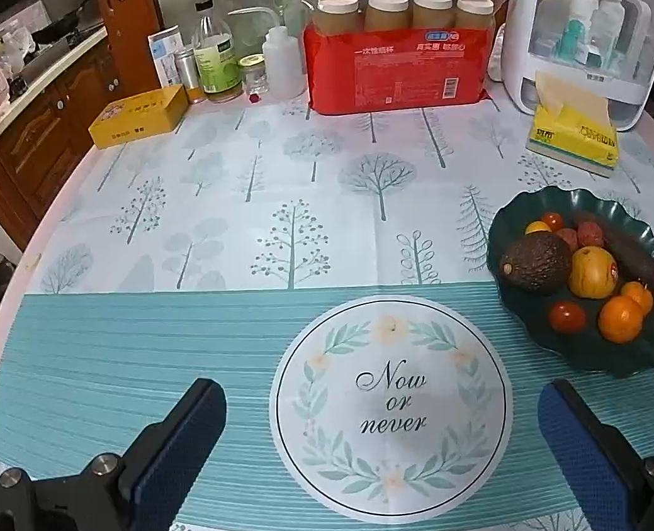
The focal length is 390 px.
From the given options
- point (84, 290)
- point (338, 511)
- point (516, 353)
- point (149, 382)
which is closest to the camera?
point (338, 511)

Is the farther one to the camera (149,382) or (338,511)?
(149,382)

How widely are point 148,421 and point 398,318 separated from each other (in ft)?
0.82

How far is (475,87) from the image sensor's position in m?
0.54

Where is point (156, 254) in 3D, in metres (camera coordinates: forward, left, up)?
(0.430, 0.204, 0.014)

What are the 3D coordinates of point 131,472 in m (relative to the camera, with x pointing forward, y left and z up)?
(0.069, 0.045, -0.044)

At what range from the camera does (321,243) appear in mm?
410

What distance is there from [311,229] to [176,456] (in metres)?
0.35

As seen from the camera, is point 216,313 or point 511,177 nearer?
point 216,313

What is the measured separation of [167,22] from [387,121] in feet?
1.65

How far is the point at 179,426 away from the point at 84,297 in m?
0.41

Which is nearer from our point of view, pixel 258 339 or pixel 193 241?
pixel 258 339

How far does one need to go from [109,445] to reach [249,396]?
152 millimetres

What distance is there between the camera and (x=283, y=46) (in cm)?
55.7

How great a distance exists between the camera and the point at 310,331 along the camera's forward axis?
0.35 meters

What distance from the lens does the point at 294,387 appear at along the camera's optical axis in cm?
31.5

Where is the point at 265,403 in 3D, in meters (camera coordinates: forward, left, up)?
(0.309, 0.053, -0.115)

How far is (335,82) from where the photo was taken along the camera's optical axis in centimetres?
51.3

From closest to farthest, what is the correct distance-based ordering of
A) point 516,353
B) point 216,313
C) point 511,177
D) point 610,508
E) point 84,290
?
point 610,508
point 516,353
point 216,313
point 84,290
point 511,177

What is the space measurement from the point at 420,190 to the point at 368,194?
63 millimetres

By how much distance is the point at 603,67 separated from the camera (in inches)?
16.74

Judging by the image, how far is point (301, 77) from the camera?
61.1 cm

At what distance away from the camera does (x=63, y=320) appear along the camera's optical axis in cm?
38.7
